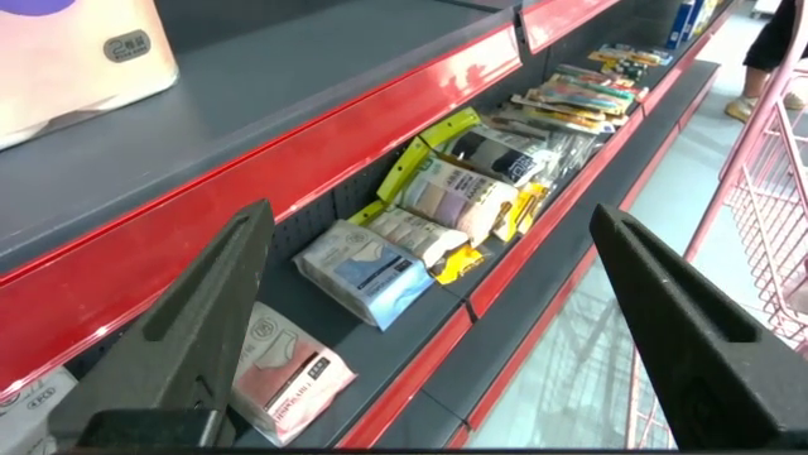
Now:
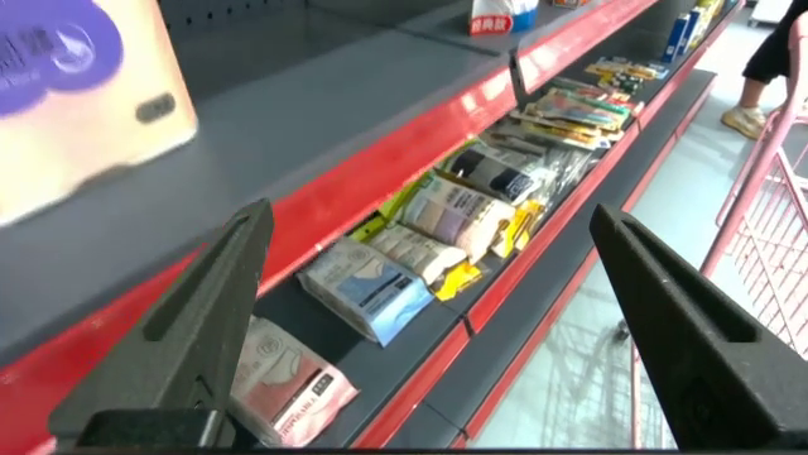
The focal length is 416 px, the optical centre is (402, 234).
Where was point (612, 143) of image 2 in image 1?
[617, 128]
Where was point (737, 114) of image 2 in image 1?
[741, 104]
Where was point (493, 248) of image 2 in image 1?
[495, 231]
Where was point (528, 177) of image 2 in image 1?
[531, 158]
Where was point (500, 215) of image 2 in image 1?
[502, 197]
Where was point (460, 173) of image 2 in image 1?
[460, 156]
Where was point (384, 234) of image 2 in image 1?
[383, 217]
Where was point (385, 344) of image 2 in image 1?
[384, 328]
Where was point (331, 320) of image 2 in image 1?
[328, 304]
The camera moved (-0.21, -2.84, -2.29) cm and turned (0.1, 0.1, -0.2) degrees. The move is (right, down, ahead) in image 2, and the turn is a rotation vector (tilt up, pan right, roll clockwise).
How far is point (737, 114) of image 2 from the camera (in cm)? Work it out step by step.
Same point in image 1: (741, 104)
Lens distortion: small
Corrected for the turn = (741, 104) rotated by (-0.1, -0.1, 0.2) degrees = (740, 106)
Shift in y = 106 − 114 = -8 px, too small to triangulate
Depth ≈ 201.8 cm
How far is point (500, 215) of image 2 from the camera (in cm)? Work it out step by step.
Same point in image 1: (502, 197)
Lens distortion: small
Corrected for the turn = (502, 197) rotated by (-0.1, -0.1, 0.2) degrees = (501, 198)
Shift in y = 198 − 215 = -17 px
Pixels from centre = 198 − 234 = -36 px
Depth = (focal length × move down − pixels from centre × move ahead) / shift = (416 × (-2.84) − (-36) × (-2.29)) / (-17) = (-1181.44 − 82.44) / (-17) = -1263.88 / (-17) = 74.3 cm
